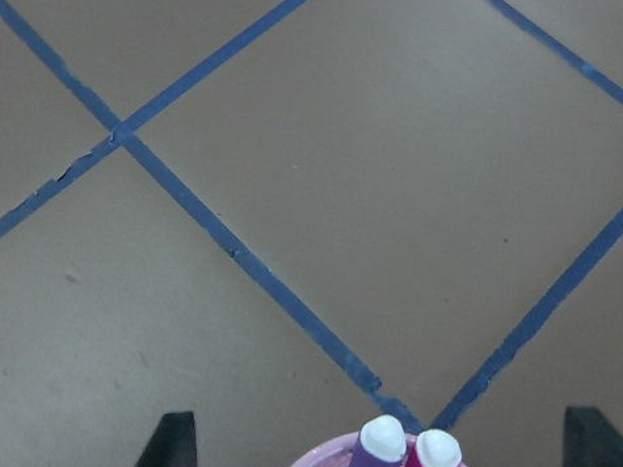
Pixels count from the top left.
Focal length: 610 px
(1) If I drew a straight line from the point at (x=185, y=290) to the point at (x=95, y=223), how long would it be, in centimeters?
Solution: 6.6
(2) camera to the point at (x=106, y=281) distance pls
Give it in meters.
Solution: 0.332
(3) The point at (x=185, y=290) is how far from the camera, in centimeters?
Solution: 33.0
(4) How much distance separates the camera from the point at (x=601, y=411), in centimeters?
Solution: 30.8
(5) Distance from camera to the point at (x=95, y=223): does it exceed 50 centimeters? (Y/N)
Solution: N
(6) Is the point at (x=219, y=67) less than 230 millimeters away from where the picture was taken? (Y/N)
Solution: N
